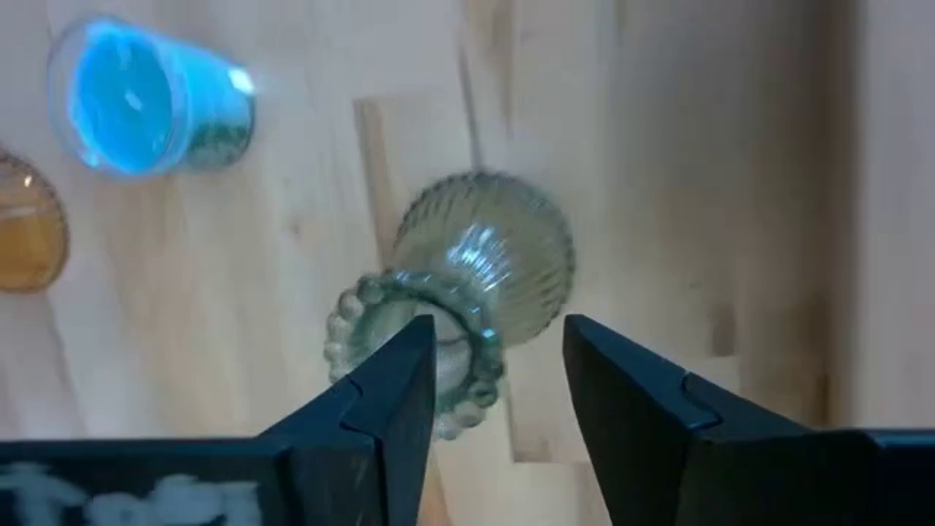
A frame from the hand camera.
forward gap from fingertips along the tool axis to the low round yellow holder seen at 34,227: 11.1 cm
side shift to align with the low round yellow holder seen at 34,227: left by 20.8 cm
